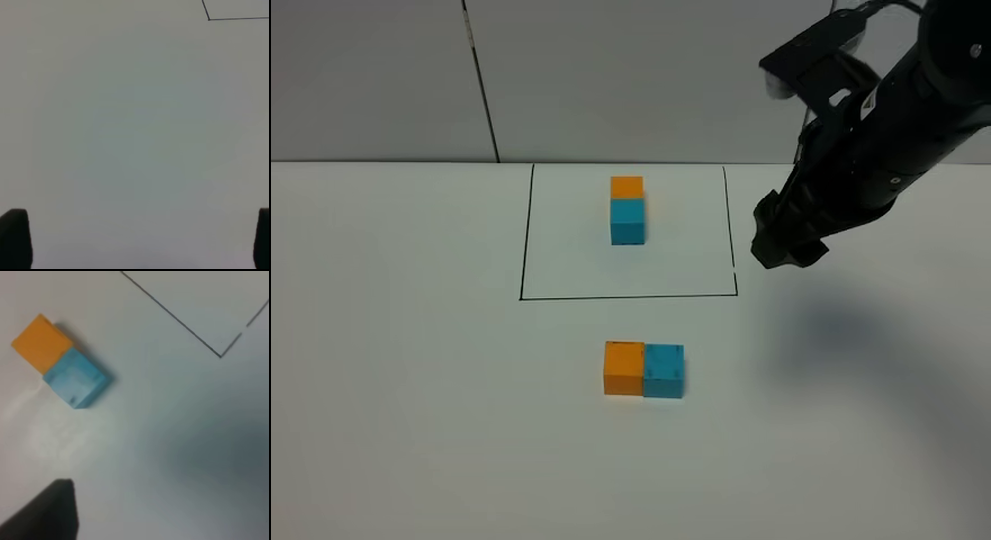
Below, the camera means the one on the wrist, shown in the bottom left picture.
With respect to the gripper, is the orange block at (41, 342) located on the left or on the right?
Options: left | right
left
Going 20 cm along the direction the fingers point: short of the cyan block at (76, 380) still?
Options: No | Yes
No
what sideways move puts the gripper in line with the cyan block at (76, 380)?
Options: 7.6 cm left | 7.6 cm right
7.6 cm left
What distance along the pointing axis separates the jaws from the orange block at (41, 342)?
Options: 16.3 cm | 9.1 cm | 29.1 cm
16.3 cm
